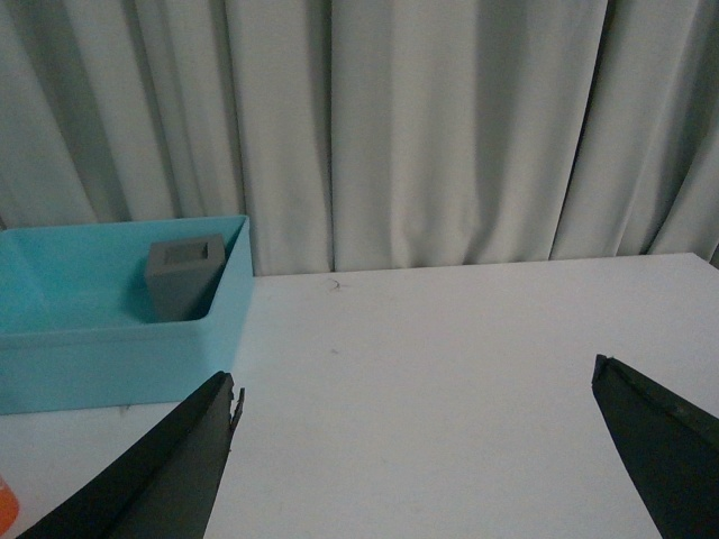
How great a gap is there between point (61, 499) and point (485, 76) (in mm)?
609

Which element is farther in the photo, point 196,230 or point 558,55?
point 196,230

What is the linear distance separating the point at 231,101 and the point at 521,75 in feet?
1.123

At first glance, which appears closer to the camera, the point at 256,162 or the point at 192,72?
the point at 192,72

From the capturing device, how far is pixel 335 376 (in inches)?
18.94

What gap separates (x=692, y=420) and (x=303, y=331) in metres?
0.489

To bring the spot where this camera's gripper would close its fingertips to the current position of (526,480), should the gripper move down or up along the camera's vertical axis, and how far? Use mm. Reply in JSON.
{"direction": "down", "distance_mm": 149}

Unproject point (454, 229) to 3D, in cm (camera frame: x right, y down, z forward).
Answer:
(13.6, -6.5, 64.7)

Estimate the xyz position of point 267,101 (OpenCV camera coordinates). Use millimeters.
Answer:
(-105, -199, 511)

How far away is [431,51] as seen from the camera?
51.3 centimetres

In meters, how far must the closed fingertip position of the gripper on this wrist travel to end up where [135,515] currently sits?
0.056

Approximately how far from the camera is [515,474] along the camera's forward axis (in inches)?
14.79

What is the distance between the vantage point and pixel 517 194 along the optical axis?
0.614 metres

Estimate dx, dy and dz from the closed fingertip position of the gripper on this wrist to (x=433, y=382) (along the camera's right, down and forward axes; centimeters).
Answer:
(6.9, 9.1, 37.1)

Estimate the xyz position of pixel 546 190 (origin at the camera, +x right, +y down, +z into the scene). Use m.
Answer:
(0.255, -0.116, 0.609)

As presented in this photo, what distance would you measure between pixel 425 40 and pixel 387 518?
1.589ft

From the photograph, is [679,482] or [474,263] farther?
[474,263]

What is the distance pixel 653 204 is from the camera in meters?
0.652

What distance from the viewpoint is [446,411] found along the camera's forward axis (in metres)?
0.437

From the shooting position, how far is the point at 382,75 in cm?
50.0

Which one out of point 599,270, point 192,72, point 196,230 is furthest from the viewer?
point 599,270

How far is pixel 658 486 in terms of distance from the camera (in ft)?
0.271

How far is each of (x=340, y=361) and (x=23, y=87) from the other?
0.472m

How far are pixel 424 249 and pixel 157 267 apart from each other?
362 millimetres

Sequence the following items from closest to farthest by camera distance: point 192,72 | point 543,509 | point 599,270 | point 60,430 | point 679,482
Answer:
point 679,482
point 543,509
point 60,430
point 192,72
point 599,270

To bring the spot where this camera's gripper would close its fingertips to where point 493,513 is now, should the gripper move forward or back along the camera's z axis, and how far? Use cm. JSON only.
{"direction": "forward", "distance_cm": 24.7}

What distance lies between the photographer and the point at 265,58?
48.5 cm
